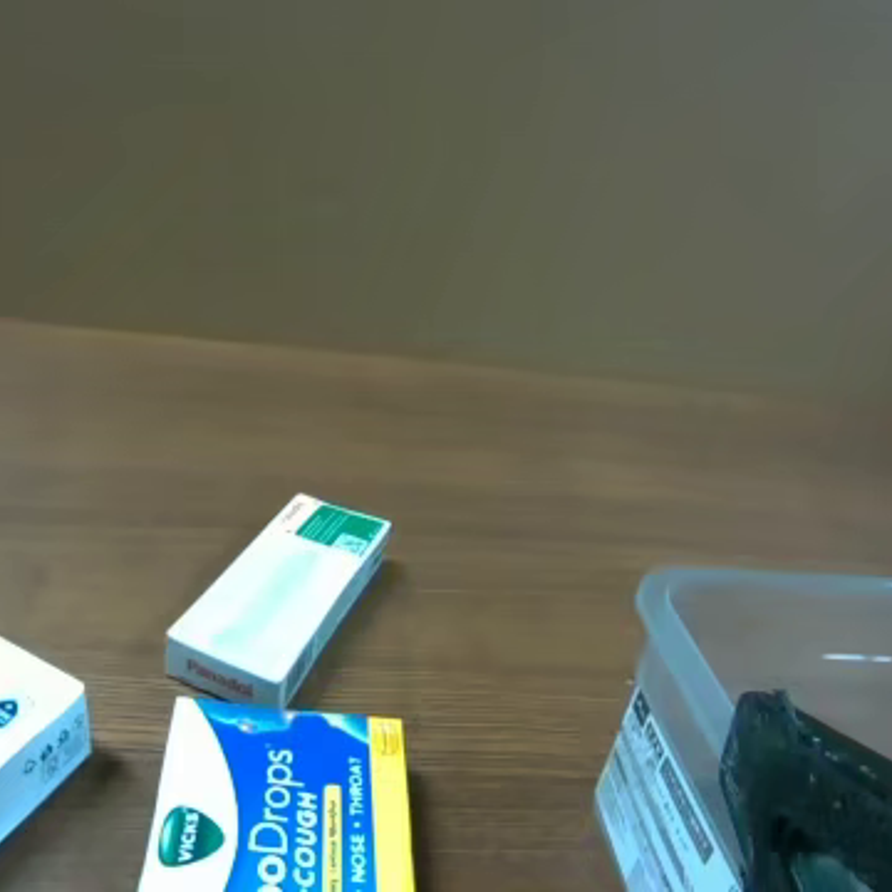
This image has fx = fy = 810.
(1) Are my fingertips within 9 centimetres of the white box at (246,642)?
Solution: No
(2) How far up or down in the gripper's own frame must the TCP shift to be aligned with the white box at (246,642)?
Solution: Down 12.9 centimetres
